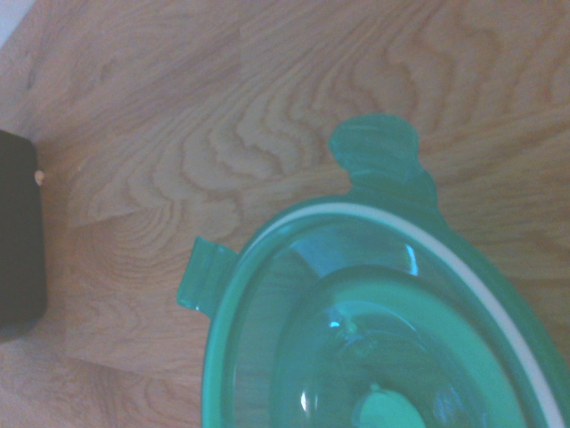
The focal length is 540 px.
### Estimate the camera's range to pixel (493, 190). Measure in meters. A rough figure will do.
0.17

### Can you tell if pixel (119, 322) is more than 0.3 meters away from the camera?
Yes

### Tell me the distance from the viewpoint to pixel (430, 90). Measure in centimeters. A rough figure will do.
19

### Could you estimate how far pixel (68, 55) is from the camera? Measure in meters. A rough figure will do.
0.47

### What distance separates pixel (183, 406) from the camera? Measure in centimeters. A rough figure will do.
30

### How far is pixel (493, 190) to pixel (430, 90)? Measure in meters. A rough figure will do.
0.04

